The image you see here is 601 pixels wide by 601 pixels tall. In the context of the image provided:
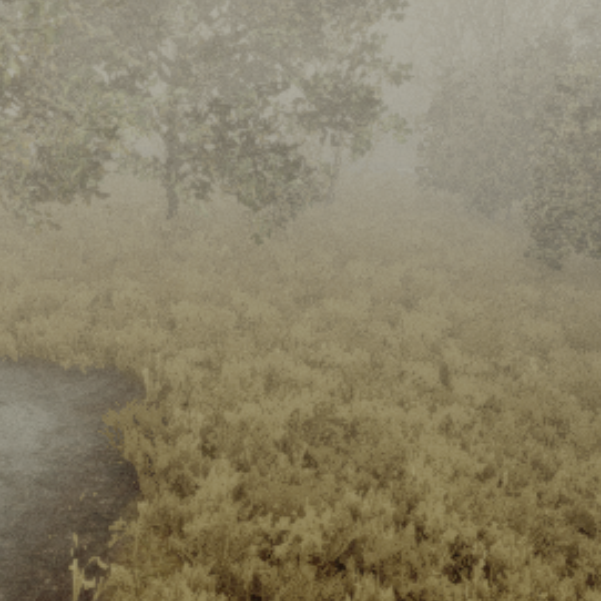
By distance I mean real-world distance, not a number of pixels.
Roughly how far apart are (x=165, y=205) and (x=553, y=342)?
1059 cm

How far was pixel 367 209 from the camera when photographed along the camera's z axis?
2131 centimetres

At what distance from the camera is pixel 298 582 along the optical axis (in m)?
5.40

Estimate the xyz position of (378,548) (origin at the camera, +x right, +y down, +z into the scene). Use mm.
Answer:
(544, 1844, 5740)

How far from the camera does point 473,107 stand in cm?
2252

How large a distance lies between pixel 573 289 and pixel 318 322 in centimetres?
617

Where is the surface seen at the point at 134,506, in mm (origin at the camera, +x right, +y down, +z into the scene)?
(-1572, 1880, 6678)

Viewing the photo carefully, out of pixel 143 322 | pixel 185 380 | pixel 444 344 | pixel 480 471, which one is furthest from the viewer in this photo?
pixel 444 344

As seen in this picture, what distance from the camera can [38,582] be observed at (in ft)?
18.3

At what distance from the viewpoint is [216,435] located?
8.21 meters

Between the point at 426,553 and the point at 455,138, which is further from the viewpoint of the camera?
the point at 455,138

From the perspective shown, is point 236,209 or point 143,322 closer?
point 143,322

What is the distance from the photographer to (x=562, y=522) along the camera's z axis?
7007 mm

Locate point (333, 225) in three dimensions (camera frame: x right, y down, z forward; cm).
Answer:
(83, -215, 1965)

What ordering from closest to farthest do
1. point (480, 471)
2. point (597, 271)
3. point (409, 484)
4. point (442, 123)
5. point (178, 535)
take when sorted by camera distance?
point (178, 535) → point (409, 484) → point (480, 471) → point (597, 271) → point (442, 123)

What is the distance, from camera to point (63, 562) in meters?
5.83

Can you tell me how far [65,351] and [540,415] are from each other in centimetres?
601

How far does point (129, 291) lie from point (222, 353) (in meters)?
2.23

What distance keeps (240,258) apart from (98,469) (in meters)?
8.12

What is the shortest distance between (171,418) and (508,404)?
3.92 metres

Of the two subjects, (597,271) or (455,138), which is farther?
(455,138)

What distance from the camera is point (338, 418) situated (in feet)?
27.9

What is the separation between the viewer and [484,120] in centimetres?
2298
